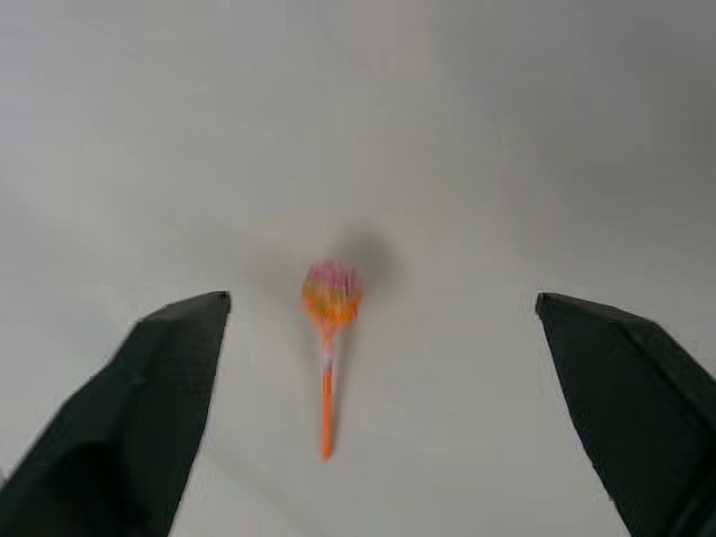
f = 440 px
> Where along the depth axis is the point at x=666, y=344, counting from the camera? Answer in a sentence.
It's roughly 6.9cm from the lens.
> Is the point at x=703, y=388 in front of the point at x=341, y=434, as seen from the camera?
yes
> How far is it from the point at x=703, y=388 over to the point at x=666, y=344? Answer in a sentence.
The distance is about 1.0cm.
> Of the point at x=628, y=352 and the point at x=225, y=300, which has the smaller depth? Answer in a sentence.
Pretty sure it's the point at x=628, y=352.
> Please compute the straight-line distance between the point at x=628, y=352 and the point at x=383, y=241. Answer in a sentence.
That's roughly 12.7cm.
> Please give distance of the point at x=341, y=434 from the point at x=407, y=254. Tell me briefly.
Somewhere around 8.2cm.
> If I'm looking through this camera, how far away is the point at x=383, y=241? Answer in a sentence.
That's 19.0cm.
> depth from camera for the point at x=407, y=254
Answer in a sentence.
I'd estimate 18.6cm.
